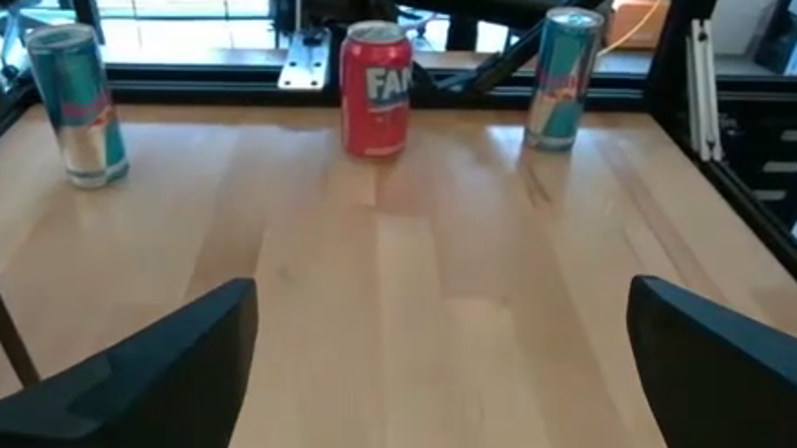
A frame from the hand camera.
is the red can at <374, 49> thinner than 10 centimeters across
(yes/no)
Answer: Yes.
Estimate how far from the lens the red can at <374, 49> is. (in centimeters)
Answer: 51.4 centimeters.
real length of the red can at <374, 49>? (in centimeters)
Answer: 12.7 centimeters.
